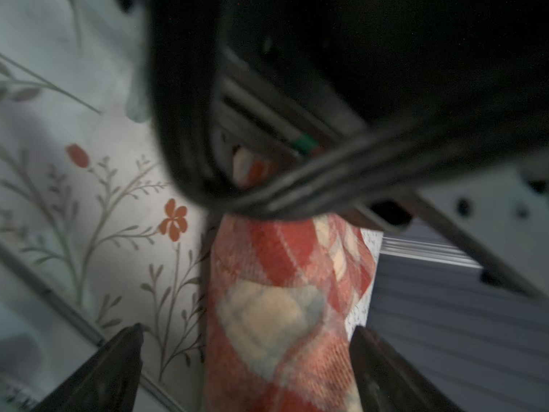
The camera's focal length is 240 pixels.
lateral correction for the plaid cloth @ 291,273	right
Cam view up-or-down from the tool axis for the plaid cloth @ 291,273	up
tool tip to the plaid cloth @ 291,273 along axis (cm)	2.3
